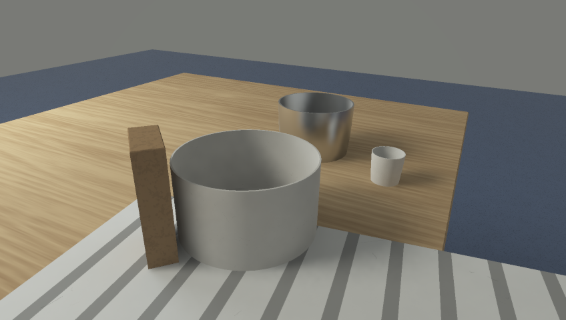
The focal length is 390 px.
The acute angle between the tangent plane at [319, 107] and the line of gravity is 2 degrees.
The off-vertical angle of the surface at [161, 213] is 0 degrees.
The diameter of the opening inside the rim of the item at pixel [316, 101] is 11.0 centimeters.
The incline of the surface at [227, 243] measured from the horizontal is 90 degrees.
